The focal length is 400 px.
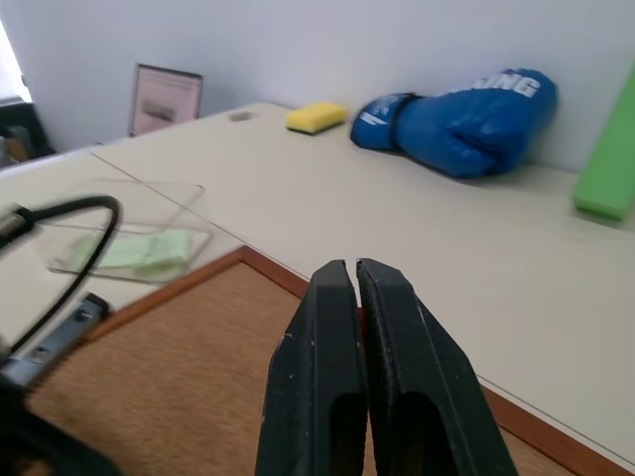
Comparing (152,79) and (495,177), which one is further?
(152,79)

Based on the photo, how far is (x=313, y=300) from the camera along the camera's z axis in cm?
7.5

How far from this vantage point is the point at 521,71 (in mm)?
506

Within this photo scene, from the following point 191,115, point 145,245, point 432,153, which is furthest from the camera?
point 191,115

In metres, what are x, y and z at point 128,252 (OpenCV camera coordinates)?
(-0.187, 0.015, 0.386)

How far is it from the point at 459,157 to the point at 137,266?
380 millimetres

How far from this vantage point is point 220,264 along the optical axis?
35.4 centimetres

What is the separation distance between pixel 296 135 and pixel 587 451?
61.7 centimetres

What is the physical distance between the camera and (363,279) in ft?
0.287

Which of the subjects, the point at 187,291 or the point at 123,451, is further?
the point at 187,291

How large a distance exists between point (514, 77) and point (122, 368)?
526 mm

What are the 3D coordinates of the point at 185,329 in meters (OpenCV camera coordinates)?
(-0.097, 0.068, 0.288)

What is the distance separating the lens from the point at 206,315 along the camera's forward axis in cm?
30.0

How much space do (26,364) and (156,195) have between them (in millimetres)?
366

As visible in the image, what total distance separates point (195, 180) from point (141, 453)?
1.343 feet

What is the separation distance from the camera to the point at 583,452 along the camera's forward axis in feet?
0.659

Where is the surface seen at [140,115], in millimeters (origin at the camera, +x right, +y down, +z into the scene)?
(-508, -350, 1116)

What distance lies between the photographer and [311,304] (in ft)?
0.245

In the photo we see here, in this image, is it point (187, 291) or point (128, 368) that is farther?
point (187, 291)

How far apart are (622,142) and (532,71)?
151mm

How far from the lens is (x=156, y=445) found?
0.699 ft

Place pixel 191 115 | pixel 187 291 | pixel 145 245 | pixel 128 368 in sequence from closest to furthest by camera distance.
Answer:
1. pixel 128 368
2. pixel 187 291
3. pixel 145 245
4. pixel 191 115

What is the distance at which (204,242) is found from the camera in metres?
0.415
